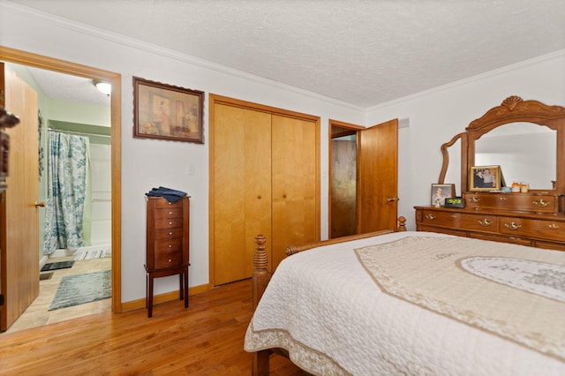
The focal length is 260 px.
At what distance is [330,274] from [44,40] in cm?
269

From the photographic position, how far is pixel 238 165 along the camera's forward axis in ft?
9.84

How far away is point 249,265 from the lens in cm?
309

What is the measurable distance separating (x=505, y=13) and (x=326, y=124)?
2.17 metres

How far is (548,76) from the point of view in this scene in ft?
8.47

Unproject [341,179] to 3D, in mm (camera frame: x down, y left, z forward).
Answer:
(-159, -1111, 4867)

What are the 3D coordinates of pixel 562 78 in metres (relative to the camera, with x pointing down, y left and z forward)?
(-1.06, -2.73, 2.50)

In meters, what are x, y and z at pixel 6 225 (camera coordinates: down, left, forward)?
(0.28, 2.04, 1.91)

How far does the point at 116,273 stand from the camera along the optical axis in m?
2.26

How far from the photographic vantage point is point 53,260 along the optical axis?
377 centimetres

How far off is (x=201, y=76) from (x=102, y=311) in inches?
95.6

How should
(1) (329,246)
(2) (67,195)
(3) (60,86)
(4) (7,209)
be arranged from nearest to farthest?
(1) (329,246) → (4) (7,209) → (3) (60,86) → (2) (67,195)

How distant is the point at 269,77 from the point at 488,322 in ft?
9.91

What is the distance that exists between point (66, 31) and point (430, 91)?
3.99 meters

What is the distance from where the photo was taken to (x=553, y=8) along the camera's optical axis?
6.19ft

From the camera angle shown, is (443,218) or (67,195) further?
(67,195)

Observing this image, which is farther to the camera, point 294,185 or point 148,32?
point 294,185

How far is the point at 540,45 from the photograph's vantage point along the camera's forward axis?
2.39 metres

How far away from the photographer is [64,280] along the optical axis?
9.87 ft

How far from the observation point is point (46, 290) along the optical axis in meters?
2.70

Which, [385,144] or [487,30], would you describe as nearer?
[487,30]

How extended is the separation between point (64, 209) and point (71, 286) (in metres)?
1.80

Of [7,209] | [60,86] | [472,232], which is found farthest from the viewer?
[60,86]
